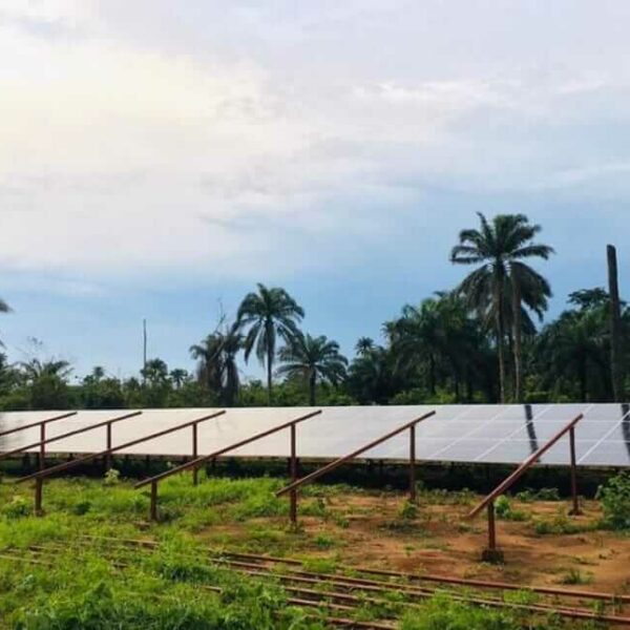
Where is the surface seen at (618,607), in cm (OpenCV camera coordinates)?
(235, 226, 619)

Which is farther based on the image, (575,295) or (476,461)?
(575,295)

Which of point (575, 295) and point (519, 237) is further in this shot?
point (575, 295)

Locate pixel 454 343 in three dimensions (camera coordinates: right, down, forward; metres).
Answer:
(8.10, 1.68, 46.59)

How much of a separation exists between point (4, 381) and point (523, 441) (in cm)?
3582

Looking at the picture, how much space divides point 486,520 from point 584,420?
5023mm

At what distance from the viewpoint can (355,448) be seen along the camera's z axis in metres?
14.8

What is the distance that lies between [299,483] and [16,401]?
111 ft

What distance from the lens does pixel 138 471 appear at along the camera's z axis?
19.3m

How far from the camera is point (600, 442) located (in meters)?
13.3

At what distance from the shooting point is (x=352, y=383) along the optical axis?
5097 cm

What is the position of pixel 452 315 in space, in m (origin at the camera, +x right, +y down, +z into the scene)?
(8.03, 0.03, 46.88)

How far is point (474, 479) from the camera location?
50.9 ft

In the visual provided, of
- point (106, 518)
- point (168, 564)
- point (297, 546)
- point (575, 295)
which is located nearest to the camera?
point (168, 564)

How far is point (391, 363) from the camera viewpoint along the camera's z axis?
4959cm

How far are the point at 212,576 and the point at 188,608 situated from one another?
136 cm

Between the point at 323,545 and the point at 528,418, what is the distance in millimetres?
7705

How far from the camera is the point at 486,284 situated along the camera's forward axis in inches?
1575

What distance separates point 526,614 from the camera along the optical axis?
596 centimetres

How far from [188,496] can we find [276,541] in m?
3.97

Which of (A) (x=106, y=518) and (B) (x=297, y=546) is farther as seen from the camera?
(A) (x=106, y=518)

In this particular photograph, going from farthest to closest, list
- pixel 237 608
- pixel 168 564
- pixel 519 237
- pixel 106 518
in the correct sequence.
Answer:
pixel 519 237, pixel 106 518, pixel 168 564, pixel 237 608

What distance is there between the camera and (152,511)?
11.4 meters
